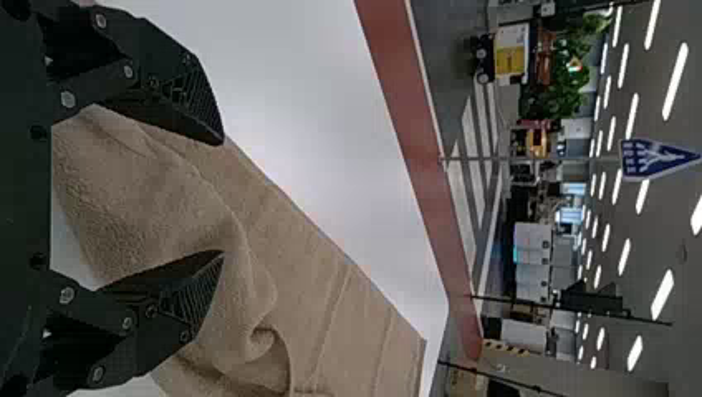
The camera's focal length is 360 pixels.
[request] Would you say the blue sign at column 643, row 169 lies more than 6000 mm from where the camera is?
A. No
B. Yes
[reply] A
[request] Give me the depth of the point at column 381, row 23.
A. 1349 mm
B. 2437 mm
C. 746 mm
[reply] B
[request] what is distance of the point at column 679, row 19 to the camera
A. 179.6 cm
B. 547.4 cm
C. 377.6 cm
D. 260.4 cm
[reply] B
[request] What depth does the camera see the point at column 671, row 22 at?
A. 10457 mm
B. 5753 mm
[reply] B
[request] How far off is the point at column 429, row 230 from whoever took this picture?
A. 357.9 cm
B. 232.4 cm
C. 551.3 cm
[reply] A
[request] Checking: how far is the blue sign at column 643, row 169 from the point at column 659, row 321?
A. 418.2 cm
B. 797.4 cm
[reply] A
